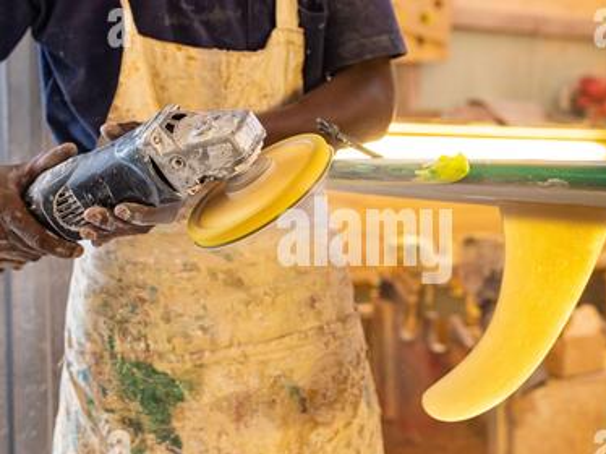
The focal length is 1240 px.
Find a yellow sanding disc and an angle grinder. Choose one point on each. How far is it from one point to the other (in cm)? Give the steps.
Yellow sanding disc: at (261, 193), depth ≈ 139.9 cm
Angle grinder: at (185, 171), depth ≈ 137.2 cm
Offset in the image plane ≈ 8.5 cm
Depth offset = 139.9 - 137.2 = 2.7 cm
Total distance = sqrt(offset in the image plane^2 + depth offset^2) = sqrt(8.5^2 + 2.7^2) = 8.9 cm
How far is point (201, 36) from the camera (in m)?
1.799
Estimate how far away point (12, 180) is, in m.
1.548
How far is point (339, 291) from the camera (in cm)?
194.8
